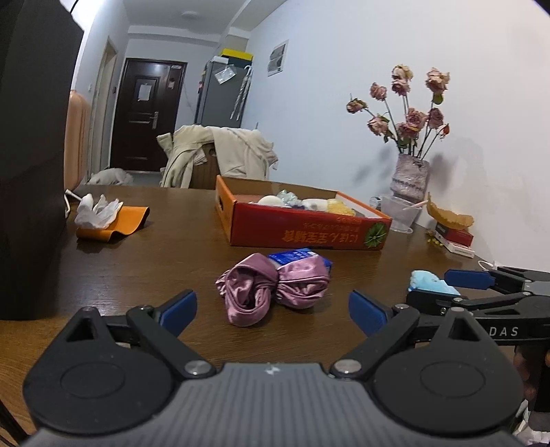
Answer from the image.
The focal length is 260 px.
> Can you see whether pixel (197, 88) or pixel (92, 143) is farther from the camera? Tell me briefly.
Pixel (197, 88) is further.
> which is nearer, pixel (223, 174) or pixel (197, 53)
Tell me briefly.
Pixel (223, 174) is nearer the lens.
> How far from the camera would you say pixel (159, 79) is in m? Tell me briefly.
It's 3.75 meters away.
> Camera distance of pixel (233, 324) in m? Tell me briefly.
Somewhere near 0.24 meters.
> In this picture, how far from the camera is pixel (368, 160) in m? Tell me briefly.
The depth is 1.17 meters.
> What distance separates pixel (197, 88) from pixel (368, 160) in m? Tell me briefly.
Around 4.15 meters, point to point.
